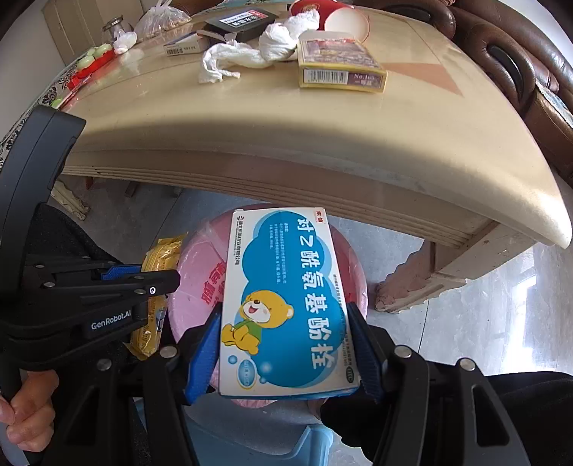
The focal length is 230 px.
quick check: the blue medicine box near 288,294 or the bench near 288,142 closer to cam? blue medicine box
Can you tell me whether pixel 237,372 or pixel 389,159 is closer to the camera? pixel 237,372
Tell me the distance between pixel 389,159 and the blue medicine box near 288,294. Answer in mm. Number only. 94
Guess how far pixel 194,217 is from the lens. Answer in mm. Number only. 661
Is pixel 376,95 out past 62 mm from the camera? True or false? True
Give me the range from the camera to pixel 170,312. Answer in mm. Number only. 266
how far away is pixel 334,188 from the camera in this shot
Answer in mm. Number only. 187
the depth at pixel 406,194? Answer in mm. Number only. 160
